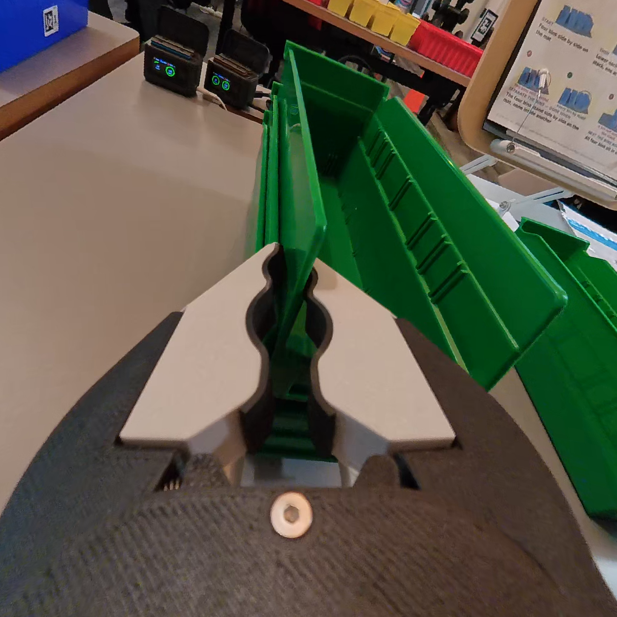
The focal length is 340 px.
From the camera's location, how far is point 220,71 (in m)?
0.50

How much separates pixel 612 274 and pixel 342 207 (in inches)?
12.52

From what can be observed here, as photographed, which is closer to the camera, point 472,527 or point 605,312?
point 472,527

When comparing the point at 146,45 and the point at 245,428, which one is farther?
the point at 146,45

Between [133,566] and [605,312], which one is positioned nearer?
[133,566]

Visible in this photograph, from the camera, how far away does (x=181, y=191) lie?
1.169ft

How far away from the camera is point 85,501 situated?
0.06 meters

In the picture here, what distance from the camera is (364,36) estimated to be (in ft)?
4.61

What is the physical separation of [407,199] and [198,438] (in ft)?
0.72

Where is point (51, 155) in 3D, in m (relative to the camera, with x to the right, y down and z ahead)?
(-0.252, -0.151, 0.316)

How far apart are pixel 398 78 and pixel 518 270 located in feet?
6.25

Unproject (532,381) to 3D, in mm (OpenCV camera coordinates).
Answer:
(226, 71, 363)

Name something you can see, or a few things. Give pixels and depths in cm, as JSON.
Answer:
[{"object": "top green bin", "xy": [397, 227], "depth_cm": 23.8}, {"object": "grey table", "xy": [66, 227], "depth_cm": 27.4}]

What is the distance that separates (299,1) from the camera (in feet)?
4.27

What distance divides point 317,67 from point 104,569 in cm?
35.1

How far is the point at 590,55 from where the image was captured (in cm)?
41.2

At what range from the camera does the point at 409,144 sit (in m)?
0.26

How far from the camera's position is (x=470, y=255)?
7.16 inches
